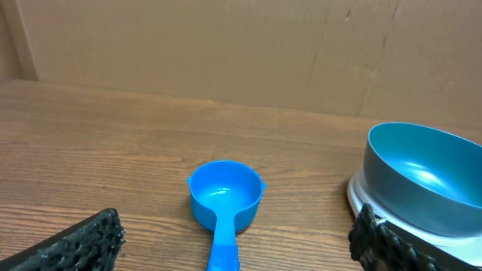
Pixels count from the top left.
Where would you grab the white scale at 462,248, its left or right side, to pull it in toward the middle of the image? left
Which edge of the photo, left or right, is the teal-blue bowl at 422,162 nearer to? right
